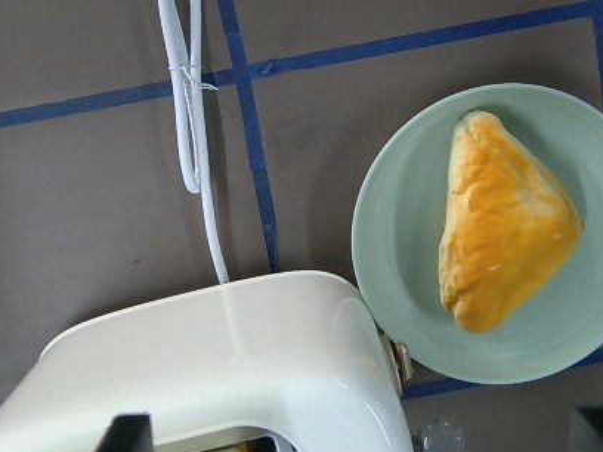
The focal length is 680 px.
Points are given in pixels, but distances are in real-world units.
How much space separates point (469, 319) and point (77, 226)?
266 millimetres

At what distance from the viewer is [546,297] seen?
0.472 m

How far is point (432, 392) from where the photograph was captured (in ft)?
1.614

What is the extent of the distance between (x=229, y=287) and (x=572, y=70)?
268 mm

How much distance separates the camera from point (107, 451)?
131 millimetres

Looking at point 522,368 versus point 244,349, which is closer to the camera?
point 244,349

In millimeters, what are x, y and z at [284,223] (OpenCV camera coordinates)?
(-11, -2, 463)

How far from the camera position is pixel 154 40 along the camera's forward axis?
43.4 centimetres

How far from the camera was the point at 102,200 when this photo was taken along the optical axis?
45.8 cm

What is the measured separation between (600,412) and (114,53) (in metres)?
0.377

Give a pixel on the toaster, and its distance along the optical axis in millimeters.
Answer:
[215, 401], 321 millimeters

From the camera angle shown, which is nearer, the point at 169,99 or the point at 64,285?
the point at 169,99

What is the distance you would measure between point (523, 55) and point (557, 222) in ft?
0.368

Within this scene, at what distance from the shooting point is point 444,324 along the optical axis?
473mm

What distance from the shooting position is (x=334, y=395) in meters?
0.320

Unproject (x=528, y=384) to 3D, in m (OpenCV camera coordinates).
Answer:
(0.161, 0.112, 0.492)

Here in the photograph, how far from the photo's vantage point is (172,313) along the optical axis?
1.441 ft

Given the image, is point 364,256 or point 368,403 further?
point 364,256
